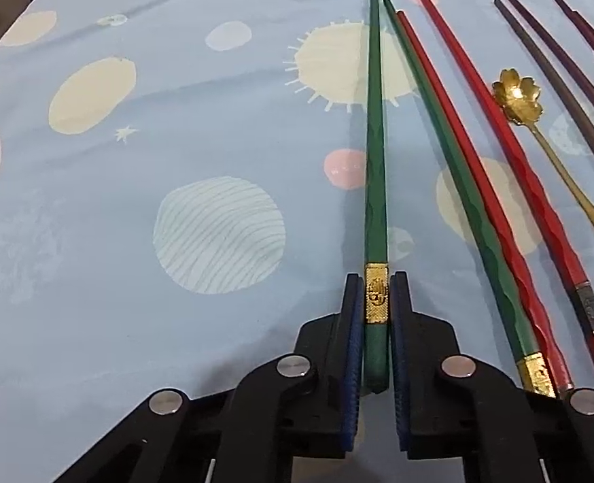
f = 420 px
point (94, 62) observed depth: 20.0 centimeters
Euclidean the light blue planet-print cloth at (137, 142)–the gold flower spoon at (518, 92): 17.1 centimeters
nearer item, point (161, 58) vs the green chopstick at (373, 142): the green chopstick at (373, 142)
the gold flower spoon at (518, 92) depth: 16.0 centimeters
